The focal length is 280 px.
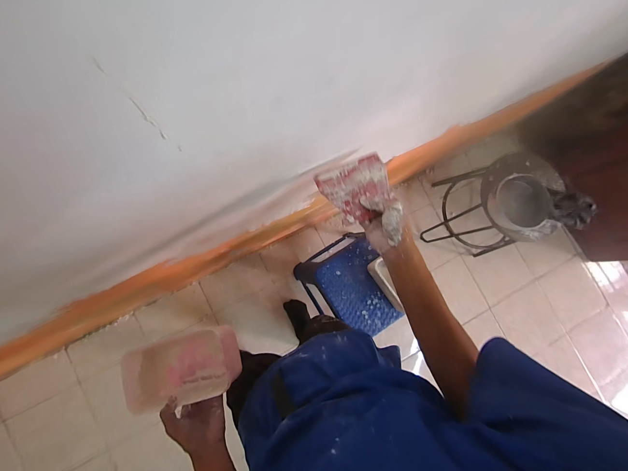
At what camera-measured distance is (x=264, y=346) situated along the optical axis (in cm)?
123.7

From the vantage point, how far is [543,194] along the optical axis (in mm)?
891

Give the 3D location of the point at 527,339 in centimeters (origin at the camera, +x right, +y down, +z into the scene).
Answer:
(106.1, 51.9, 139.8)

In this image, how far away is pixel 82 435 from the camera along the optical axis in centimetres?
115.8

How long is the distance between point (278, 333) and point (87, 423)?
0.845 meters

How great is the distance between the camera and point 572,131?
1.217m

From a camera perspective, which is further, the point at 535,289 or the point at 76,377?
the point at 535,289

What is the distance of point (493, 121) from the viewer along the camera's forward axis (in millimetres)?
1360

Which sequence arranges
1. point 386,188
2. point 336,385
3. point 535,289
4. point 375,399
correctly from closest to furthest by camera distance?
point 375,399
point 336,385
point 386,188
point 535,289

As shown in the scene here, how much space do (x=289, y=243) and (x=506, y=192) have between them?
0.849 meters

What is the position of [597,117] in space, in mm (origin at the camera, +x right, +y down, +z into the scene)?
(1111, -464, 1102)

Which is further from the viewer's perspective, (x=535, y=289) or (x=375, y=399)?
(x=535, y=289)

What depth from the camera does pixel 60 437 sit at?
1.143 meters

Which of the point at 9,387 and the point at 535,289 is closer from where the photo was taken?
the point at 9,387

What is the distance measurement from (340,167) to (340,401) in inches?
14.09

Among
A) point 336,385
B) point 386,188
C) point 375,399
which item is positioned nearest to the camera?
point 375,399

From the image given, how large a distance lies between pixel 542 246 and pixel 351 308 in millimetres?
1184

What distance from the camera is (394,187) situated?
1461 mm

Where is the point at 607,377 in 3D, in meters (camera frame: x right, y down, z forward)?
(1.485, 0.719, 1.422)

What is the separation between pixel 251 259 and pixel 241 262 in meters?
0.048

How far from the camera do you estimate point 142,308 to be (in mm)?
1199

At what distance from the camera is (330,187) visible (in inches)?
18.54

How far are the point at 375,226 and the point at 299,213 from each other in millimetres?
504
